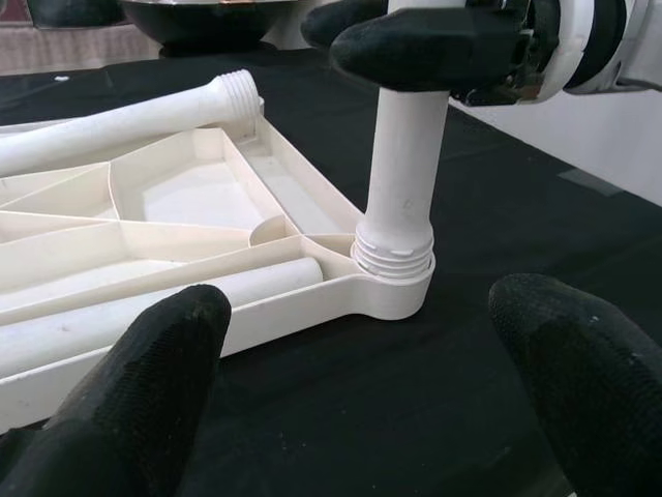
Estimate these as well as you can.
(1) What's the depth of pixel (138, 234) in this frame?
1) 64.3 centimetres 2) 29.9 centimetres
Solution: 2)
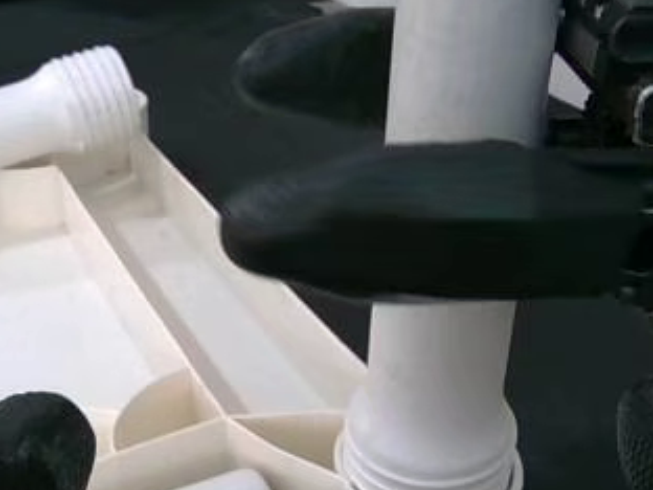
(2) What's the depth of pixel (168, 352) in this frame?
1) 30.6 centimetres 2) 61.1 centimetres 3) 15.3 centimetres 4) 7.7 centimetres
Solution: 1)
